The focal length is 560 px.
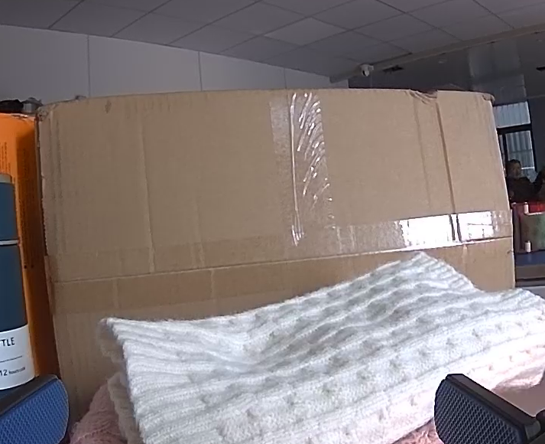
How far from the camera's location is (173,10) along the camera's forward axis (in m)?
4.090

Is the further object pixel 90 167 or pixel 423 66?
pixel 423 66

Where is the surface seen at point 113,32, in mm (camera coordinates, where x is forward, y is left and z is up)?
(4344, 1275, 1544)

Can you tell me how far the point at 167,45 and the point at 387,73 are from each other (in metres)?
2.435

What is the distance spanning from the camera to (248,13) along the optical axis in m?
4.309

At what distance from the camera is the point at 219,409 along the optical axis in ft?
0.693

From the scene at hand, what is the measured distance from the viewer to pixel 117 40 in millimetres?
4471

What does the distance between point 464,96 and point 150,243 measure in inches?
12.34

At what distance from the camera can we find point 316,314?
0.314 meters

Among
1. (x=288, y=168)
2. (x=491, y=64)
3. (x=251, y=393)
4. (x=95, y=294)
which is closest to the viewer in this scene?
(x=251, y=393)

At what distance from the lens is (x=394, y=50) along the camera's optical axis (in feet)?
17.773

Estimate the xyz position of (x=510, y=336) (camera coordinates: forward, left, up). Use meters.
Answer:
(0.274, -0.124, -0.058)

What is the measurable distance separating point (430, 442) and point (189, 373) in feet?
0.365

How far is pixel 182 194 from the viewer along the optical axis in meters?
0.425

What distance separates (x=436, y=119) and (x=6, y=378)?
1.334 feet

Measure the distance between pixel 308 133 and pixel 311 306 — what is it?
18.1cm

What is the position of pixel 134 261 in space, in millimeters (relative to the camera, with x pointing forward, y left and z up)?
(410, 101, -29)

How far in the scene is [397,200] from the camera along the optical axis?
1.552ft

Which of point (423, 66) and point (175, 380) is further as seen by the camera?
point (423, 66)

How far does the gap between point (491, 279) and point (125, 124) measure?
0.337 meters

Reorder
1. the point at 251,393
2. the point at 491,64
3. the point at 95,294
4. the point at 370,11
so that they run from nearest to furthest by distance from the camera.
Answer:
the point at 251,393, the point at 95,294, the point at 370,11, the point at 491,64

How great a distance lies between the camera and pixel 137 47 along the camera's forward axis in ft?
15.073
